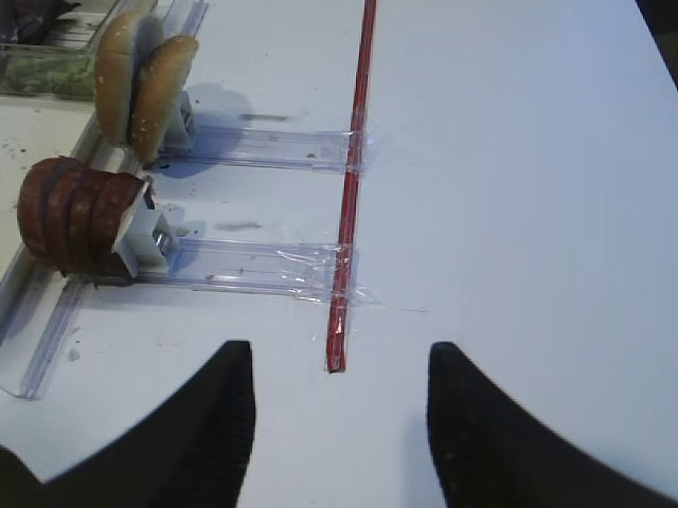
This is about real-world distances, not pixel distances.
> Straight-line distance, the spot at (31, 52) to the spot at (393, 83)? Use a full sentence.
A string stretched from the spot at (31, 52) to the spot at (393, 83) would measure 291 mm.
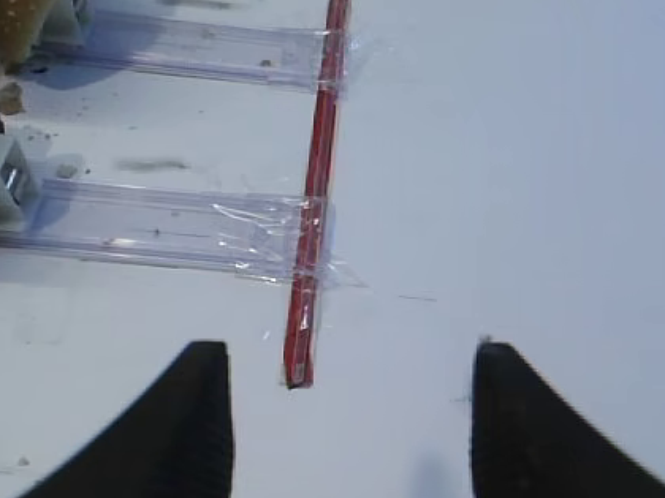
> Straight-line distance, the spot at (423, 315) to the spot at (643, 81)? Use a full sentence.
A string stretched from the spot at (423, 315) to the spot at (643, 81) would measure 186 mm.
